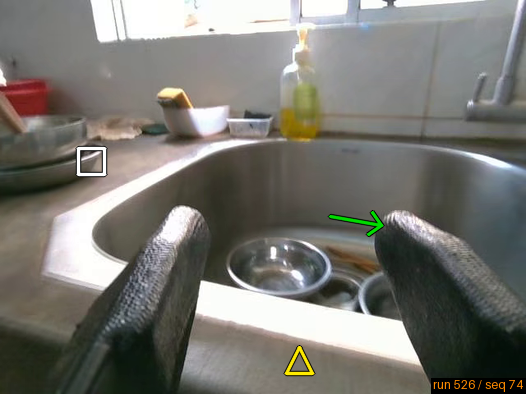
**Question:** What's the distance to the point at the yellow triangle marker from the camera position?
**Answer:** 14.3 cm

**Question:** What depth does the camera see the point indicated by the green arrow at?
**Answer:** 10.0 cm

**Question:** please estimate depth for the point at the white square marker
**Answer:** 40.4 cm

